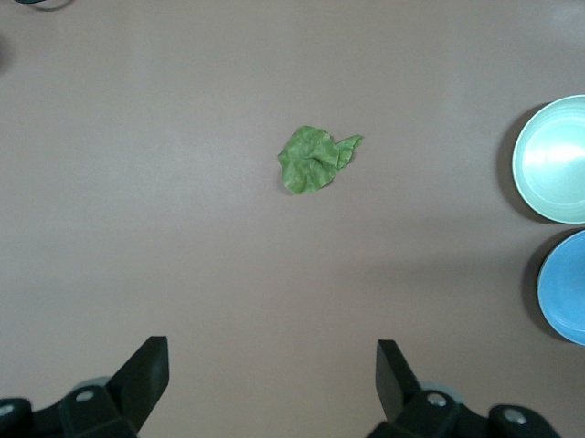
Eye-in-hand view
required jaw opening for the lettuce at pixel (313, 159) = 3.6 inches
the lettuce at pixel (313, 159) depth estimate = 22.7 inches
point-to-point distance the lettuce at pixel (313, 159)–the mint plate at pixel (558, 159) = 15.4 inches
